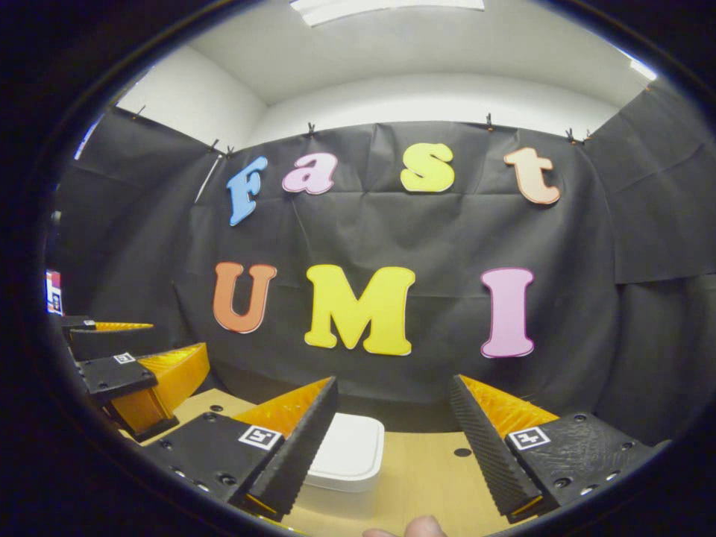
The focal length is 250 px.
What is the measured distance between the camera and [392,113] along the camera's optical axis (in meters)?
0.958

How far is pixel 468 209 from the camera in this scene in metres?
0.686

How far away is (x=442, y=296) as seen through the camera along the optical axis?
65.7cm

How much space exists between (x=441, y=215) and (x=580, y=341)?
668 millimetres

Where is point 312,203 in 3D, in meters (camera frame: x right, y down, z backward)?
(-0.175, -0.272, -0.854)

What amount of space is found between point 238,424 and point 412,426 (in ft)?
2.530

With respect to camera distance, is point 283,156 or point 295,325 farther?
point 283,156

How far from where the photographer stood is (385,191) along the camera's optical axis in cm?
79.7

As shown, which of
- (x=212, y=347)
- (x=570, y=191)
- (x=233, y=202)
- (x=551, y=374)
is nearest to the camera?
(x=551, y=374)

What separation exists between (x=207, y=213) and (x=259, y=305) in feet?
2.174

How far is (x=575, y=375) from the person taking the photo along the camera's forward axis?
444 mm

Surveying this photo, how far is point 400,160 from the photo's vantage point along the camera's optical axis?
80.2 cm

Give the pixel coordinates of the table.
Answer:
(426, 477)

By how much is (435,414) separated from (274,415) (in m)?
0.718

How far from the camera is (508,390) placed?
0.533 metres

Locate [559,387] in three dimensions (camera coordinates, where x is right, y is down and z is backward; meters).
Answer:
(0.627, 0.441, -0.462)

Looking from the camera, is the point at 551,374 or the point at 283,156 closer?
the point at 551,374

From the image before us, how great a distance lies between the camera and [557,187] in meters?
0.564
